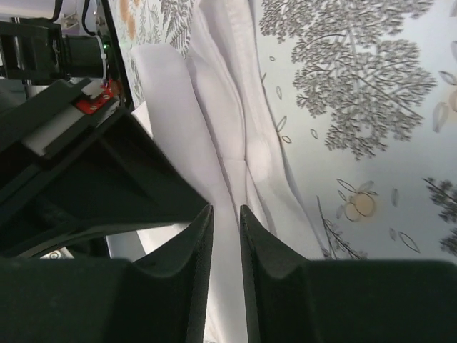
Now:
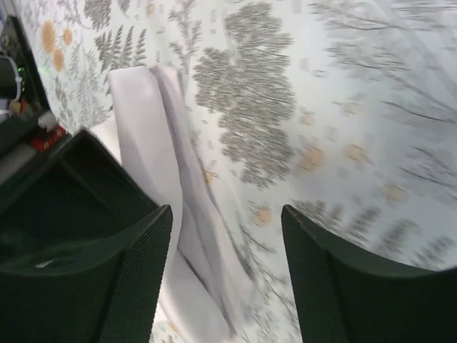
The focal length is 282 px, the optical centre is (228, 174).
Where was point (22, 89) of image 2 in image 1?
[107, 66]
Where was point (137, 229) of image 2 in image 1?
on the gripper
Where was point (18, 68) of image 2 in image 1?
[104, 45]
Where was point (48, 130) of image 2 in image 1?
moved
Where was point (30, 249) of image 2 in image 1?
moved
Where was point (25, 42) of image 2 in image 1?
[111, 19]
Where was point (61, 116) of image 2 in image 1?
[135, 89]
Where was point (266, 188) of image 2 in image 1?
[371, 156]
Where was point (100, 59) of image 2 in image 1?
[161, 12]
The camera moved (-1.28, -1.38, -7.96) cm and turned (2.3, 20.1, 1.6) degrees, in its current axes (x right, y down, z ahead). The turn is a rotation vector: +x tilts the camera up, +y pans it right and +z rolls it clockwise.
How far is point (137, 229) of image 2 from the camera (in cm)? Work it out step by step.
Match in image 1: it moves with the camera, so can't triangulate
Depth ≈ 10.7 cm
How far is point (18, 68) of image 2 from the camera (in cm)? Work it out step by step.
Match in image 1: (104, 45)
Lens distortion: small
With the camera's turn undone = (104, 45) rotated by (-2.3, -20.1, -1.6) degrees = (-43, 32)
Disparity in x = -43 − 18 = -61 px
Pixels from centre = -43 − 228 = -271 px
Depth = (focal length × move right − pixels from centre × move ahead) / disparity = (282 × (-1.28) − (-271) × (-7.96)) / (-61) = (-360.96 − 2157.16) / (-61) = -2518.12 / (-61) = 41.3 cm
